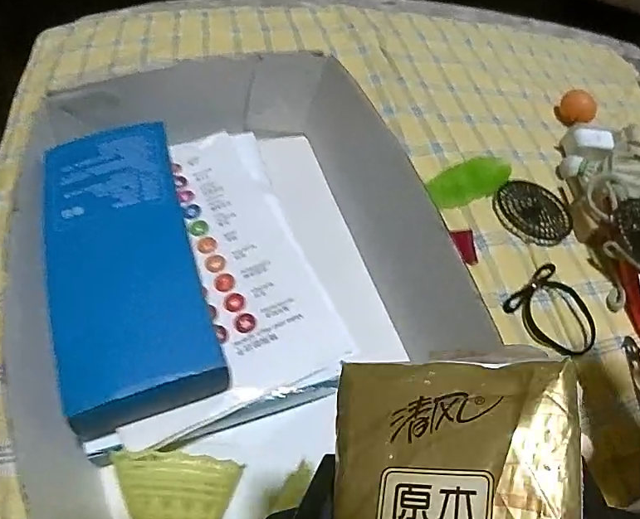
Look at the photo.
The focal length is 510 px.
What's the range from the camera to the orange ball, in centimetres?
44.6
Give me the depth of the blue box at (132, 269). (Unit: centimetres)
22.7
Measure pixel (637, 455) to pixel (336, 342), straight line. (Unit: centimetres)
20.7
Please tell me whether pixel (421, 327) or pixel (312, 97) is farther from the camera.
pixel (312, 97)
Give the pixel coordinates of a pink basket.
not in the image
